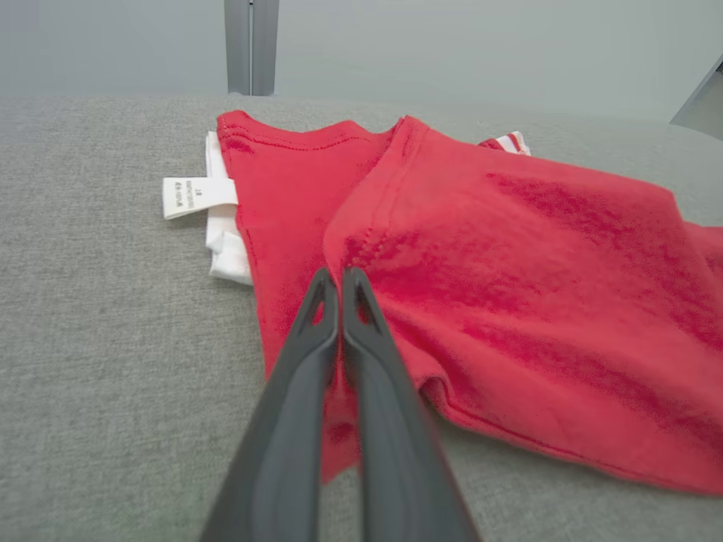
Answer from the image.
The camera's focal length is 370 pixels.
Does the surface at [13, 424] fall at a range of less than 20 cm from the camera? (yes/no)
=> yes
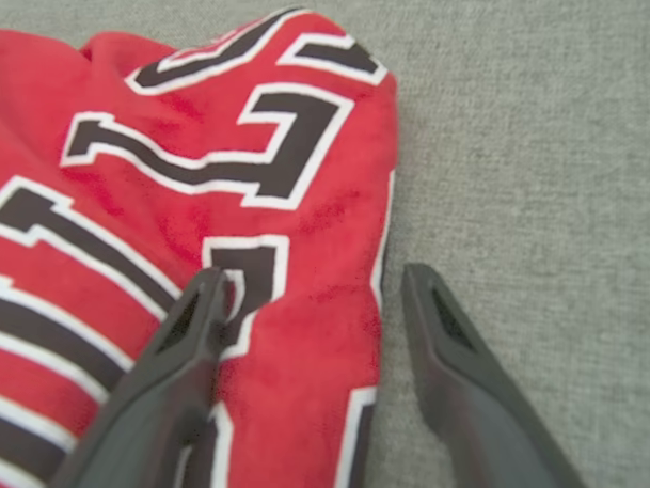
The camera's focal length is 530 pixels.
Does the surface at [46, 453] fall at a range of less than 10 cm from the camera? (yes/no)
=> yes
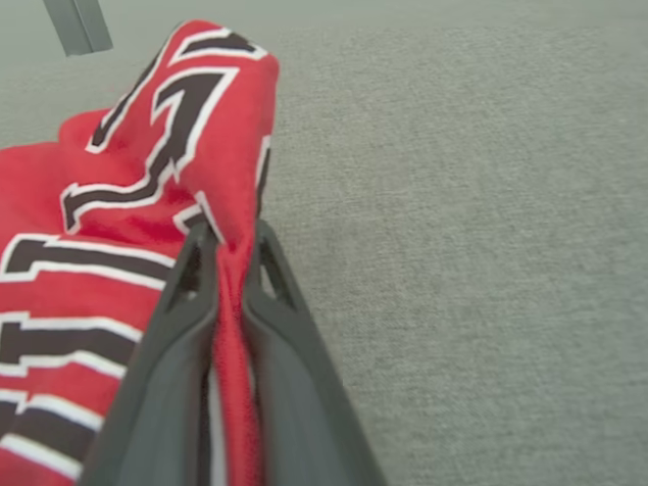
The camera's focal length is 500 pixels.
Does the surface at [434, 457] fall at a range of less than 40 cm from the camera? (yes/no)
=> yes
